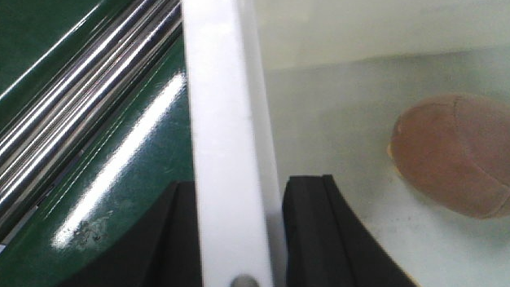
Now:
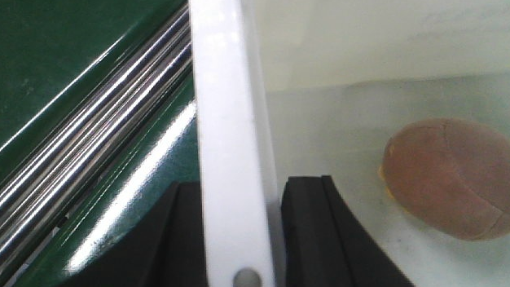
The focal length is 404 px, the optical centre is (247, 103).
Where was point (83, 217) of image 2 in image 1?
[56, 202]
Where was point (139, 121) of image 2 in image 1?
[115, 99]
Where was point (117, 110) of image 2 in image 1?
[91, 88]
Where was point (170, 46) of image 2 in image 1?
[148, 17]
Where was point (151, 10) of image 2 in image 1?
out of view
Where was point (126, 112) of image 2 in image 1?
[101, 90]
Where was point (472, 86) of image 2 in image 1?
[470, 62]
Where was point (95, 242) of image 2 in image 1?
[69, 229]
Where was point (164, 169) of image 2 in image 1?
[142, 151]
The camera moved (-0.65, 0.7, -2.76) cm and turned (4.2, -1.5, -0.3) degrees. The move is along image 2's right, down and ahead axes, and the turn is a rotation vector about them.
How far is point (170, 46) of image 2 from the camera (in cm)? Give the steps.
In image 1: (148, 17)
Lens distortion: small
Without the rotation = (148, 17) rotated by (-4.2, 1.5, 0.3) degrees = (161, 47)
Disparity in x = 161 - 170 = -9 px, too small to triangulate
Depth ≈ 54.3 cm
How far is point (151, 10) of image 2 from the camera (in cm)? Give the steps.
In image 1: out of view, so can't triangulate
Depth ≈ 57.0 cm
